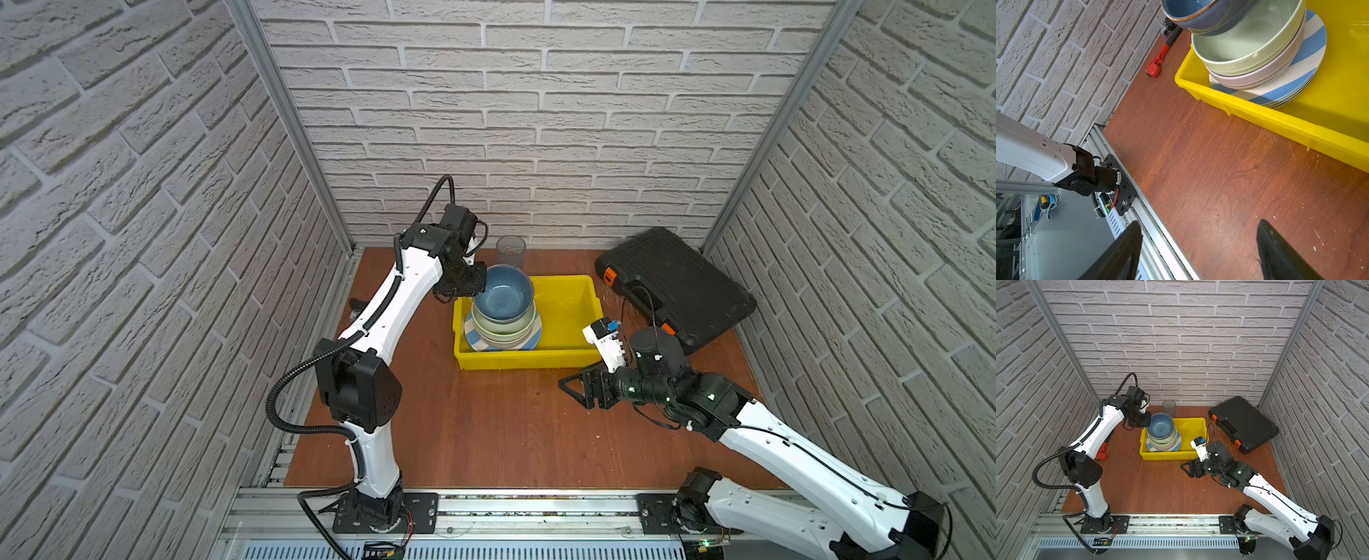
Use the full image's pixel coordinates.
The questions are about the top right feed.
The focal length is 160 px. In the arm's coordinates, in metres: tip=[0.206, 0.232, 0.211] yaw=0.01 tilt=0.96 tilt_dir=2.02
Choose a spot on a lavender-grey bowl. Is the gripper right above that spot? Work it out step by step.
Lavender-grey bowl: pixel (1255, 73)
Going straight down, the gripper lands at: (1262, 212)
Error right in the image ≈ 0.036 m, ignoring height (the point only appears left of the landing spot because of the viewpoint)
Error up in the image ≈ 0.171 m
Image right, in the arm's axes = (cos(yaw), sin(yaw)) = (cos(0.01), sin(0.01)) = (1.000, 0.010)
Image up, in the arm's axes = (-sin(yaw), cos(yaw)) = (-0.010, 1.000)
Move = error right × image right + error up × image up = 0.036 × (1.000, 0.010) + 0.171 × (-0.010, 1.000) = (0.034, 0.171) m
New position = tip + move = (0.206, 0.232) + (0.034, 0.171) = (0.240, 0.403) m
Distance to move = √(0.034² + 0.171²) = 0.174 m
Lined up (within 0.02 m)? 0.174 ≥ 0.02, so no
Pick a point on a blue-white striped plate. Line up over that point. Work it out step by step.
Blue-white striped plate: pixel (1310, 46)
Going straight down, the gripper lands at: (1262, 212)
Error right in the image ≈ 0.114 m
Error up in the image ≈ 0.230 m
Image right, in the arm's axes = (cos(yaw), sin(yaw)) = (cos(0.01), sin(0.01)) = (1.000, 0.010)
Image up, in the arm's axes = (-sin(yaw), cos(yaw)) = (-0.010, 1.000)
Move = error right × image right + error up × image up = 0.114 × (1.000, 0.010) + 0.230 × (-0.010, 1.000) = (0.112, 0.231) m
New position = tip + move = (0.206, 0.232) + (0.112, 0.231) = (0.318, 0.463) m
Distance to move = √(0.112² + 0.231²) = 0.257 m
Lined up to begin with (within 0.02 m)? 0.257 ≥ 0.02, so no
